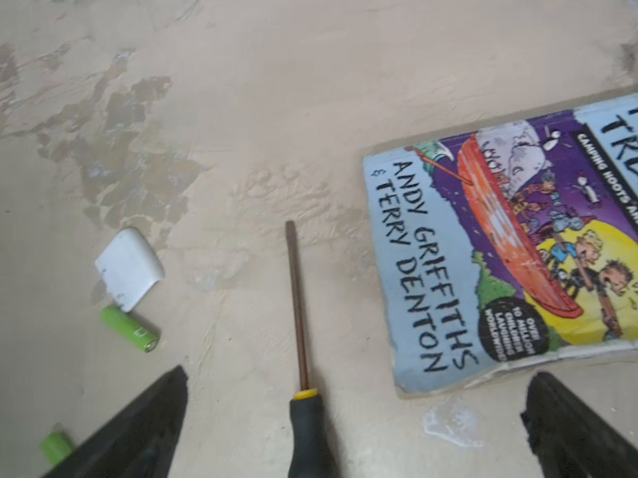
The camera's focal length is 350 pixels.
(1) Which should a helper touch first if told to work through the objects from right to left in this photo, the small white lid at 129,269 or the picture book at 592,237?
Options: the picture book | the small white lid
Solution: the picture book
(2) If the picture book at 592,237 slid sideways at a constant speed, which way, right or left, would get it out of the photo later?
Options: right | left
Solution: left
